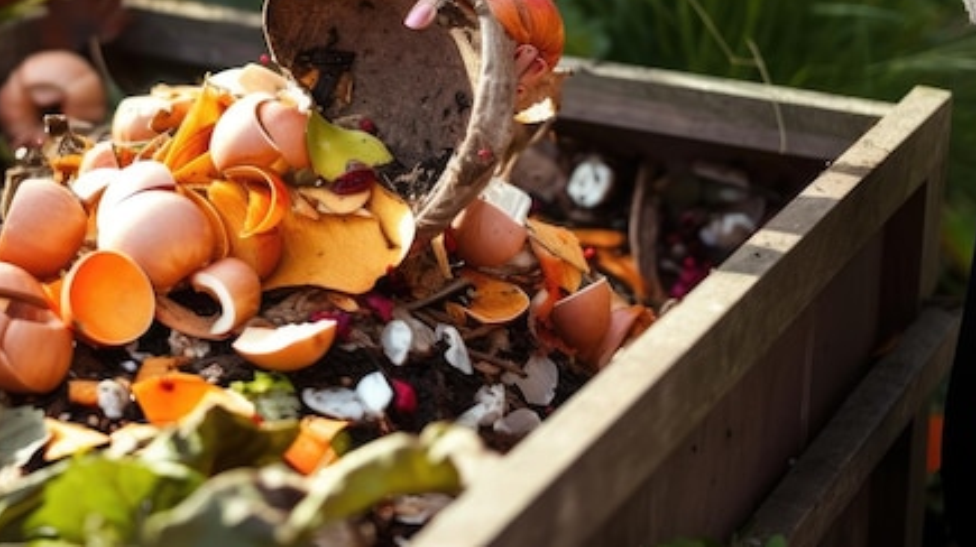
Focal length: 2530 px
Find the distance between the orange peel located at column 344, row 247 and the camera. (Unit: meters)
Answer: 1.278
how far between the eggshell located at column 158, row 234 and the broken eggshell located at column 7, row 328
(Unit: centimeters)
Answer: 9.3
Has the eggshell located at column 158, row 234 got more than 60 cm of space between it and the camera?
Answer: Yes
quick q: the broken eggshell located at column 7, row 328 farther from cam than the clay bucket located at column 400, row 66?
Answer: No
